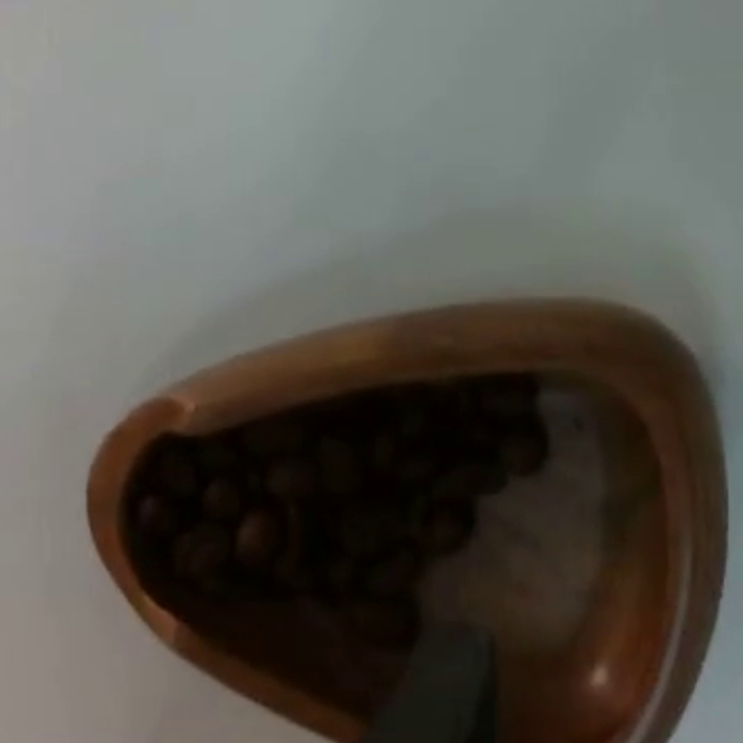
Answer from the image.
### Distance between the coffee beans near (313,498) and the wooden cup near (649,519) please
roughly 0.051 meters

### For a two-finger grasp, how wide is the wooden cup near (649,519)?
roughly 0.085 meters

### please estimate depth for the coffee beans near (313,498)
roughly 0.193 meters

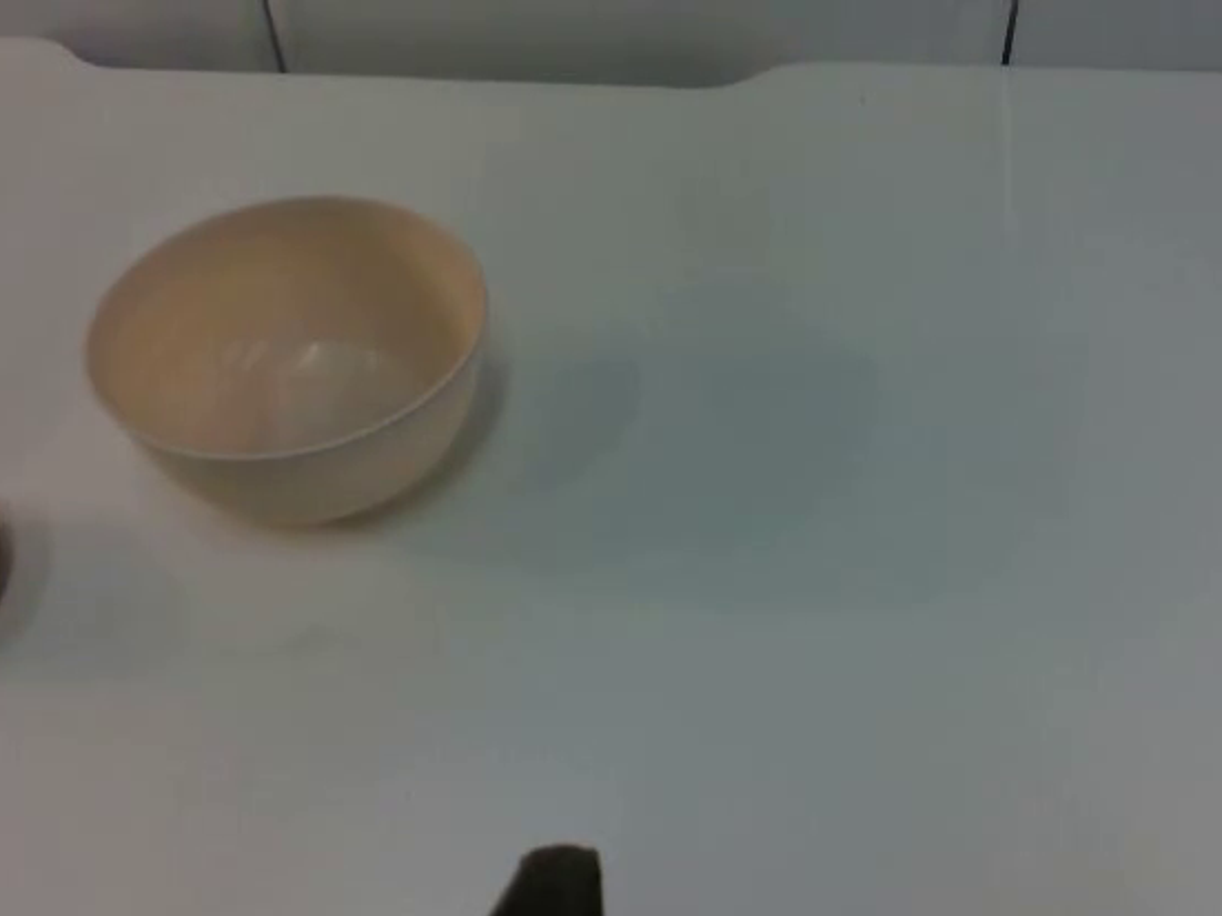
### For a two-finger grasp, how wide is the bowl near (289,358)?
roughly 0.139 meters

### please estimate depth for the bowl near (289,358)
roughly 0.568 meters

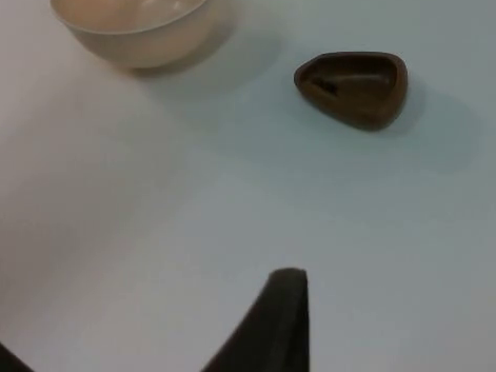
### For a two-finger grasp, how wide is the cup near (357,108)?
roughly 0.088 meters

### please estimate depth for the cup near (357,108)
roughly 0.505 meters

